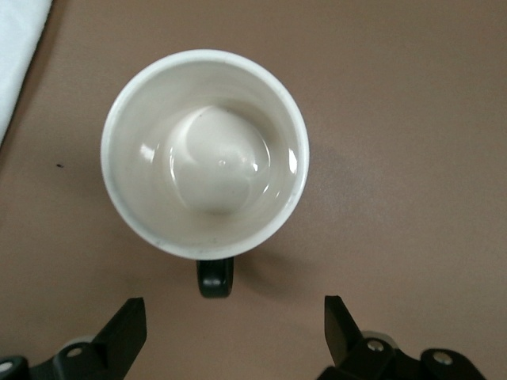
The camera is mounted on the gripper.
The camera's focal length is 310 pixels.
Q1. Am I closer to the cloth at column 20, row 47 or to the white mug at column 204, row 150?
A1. the white mug

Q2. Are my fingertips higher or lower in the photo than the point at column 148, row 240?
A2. lower

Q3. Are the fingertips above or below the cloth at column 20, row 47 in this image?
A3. below

